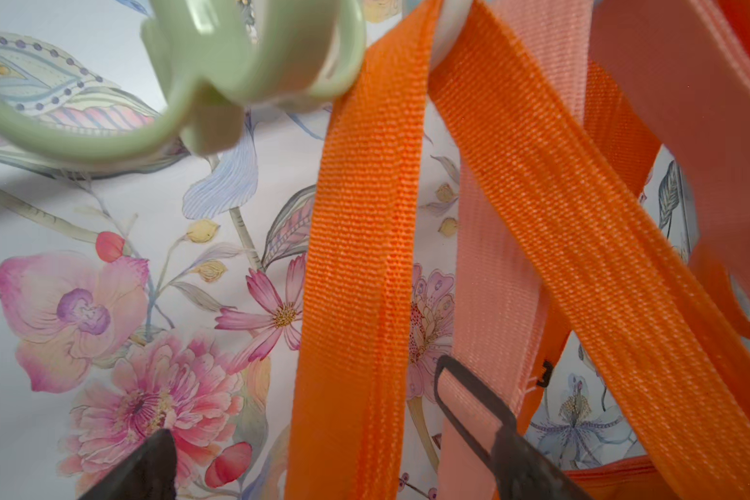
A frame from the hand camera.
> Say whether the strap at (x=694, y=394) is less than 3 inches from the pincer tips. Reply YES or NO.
NO
